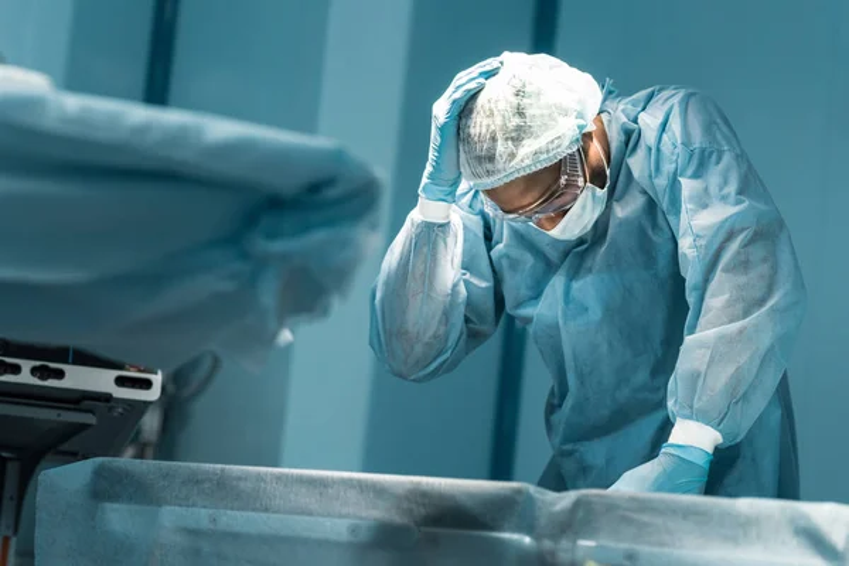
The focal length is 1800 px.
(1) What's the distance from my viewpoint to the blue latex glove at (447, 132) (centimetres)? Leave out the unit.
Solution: 258.5
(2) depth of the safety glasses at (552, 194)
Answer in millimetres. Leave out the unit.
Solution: 2572
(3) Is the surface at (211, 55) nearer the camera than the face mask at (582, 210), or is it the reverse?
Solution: face mask at (582, 210)
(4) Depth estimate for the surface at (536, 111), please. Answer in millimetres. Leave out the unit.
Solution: 2532
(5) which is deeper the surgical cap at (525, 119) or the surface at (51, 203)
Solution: surgical cap at (525, 119)
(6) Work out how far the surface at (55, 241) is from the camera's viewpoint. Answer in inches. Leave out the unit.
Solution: 64.1
